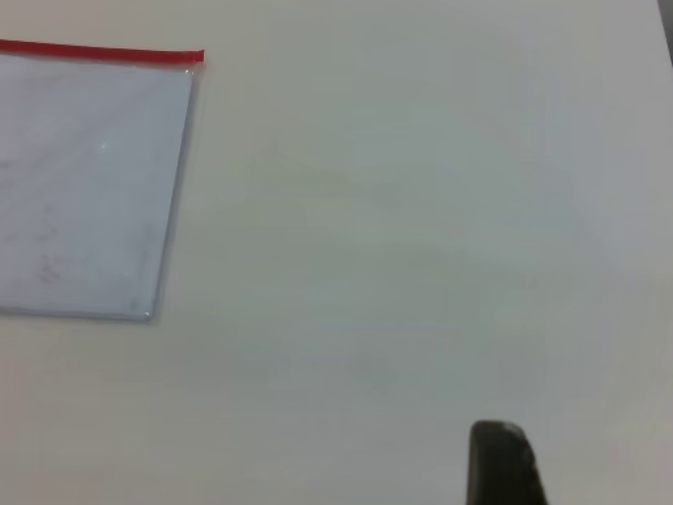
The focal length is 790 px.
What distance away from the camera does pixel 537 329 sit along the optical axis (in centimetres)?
52.6

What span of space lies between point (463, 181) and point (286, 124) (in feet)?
0.458

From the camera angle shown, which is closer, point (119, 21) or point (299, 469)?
point (299, 469)

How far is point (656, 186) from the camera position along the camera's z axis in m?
0.599

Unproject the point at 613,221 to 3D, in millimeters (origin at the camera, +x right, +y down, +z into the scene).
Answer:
(201, -22, 578)

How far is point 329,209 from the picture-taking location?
56.5 centimetres

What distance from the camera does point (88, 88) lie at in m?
0.607

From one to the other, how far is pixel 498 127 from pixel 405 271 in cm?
15.6

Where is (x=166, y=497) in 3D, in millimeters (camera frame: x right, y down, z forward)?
(-96, 138, 451)

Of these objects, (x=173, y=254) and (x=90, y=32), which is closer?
(x=173, y=254)

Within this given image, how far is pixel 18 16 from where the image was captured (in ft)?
2.109

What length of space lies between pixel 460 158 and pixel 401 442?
8.98 inches

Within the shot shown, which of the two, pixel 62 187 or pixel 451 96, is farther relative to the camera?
pixel 451 96

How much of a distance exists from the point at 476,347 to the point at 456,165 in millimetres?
150

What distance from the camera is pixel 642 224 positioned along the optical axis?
579mm

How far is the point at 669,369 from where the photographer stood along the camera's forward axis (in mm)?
518

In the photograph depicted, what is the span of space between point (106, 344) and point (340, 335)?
0.480 feet

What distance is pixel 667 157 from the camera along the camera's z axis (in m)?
0.615

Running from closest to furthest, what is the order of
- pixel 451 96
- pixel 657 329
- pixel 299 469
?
pixel 299 469 < pixel 657 329 < pixel 451 96

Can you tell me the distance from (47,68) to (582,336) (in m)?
0.438

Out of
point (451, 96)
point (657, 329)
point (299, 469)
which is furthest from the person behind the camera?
point (451, 96)

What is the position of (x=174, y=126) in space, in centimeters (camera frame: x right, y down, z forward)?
(-12.0, -9.4, 59.4)

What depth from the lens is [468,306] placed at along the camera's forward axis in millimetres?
532
